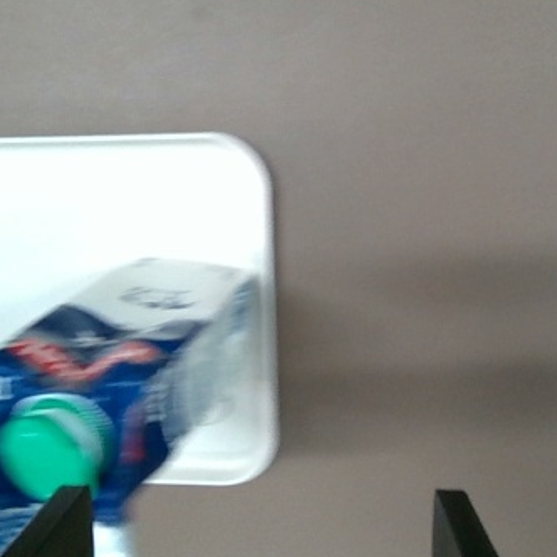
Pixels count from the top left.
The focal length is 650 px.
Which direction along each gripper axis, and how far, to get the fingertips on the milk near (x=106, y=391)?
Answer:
6.0 centimetres left, then 1.2 centimetres up, then 6.6 centimetres forward
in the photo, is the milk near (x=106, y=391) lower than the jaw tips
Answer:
no
